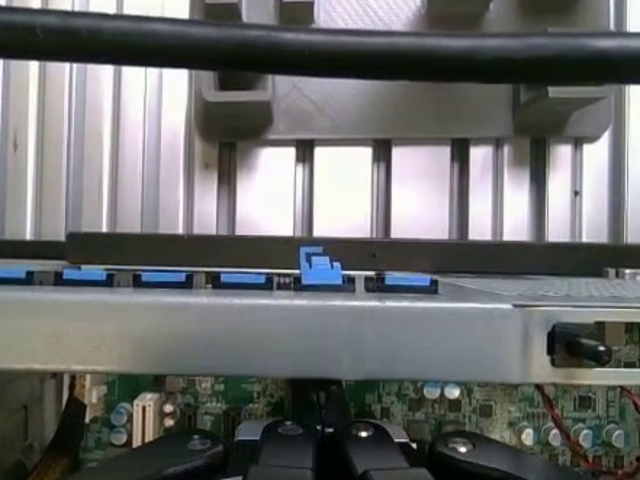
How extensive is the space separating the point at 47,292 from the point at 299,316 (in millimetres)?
54

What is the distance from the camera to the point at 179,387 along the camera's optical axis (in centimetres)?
26.6

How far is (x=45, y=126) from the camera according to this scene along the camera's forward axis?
282 mm

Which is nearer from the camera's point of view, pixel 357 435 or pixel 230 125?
pixel 357 435

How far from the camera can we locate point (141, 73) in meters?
0.286

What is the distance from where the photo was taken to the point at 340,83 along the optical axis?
0.288 metres

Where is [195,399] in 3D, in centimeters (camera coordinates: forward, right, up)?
(26.7, -6.0, -7.6)

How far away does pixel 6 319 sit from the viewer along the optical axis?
0.376ft

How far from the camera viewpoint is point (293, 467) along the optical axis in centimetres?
9.8

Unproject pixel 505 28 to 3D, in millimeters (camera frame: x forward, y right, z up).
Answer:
(293, 92, 106)

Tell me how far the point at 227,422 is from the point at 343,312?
0.168 meters

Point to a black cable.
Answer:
(272, 48)

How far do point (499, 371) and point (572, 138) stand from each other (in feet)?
0.707

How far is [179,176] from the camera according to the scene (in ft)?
0.939

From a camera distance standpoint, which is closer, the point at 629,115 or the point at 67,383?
the point at 67,383

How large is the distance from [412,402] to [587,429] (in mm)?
78

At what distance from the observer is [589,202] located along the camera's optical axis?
0.987 ft

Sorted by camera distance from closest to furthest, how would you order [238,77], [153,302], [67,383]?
[153,302]
[67,383]
[238,77]

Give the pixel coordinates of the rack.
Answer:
(388, 106)
